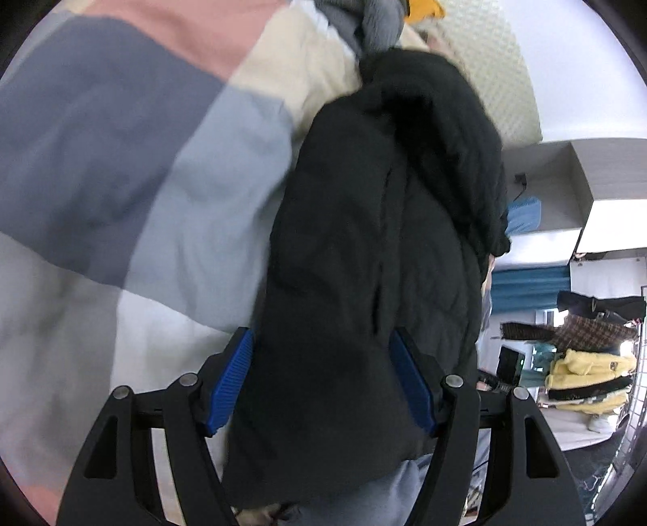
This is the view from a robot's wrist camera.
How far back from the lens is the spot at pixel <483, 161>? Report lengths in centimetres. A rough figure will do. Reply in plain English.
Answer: The camera sees the spot at pixel <483, 161> at a depth of 25 centimetres.
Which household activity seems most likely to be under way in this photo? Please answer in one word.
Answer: Folding
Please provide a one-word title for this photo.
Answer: Laundry
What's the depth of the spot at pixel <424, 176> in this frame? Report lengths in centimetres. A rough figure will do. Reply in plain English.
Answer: The spot at pixel <424, 176> sits 27 centimetres from the camera.
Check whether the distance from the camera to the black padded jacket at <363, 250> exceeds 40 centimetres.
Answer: no
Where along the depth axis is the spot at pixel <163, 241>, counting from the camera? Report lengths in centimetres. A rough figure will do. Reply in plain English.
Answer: Relative to the camera, the spot at pixel <163, 241> sits at a depth of 11 centimetres.
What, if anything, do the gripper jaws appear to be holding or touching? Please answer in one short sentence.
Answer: The jaws are open and do not appear to be gripping anything, although they are over or very near a dark quilted garment.
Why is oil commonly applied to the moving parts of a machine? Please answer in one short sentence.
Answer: Oil reduces friction and wear between the parts.
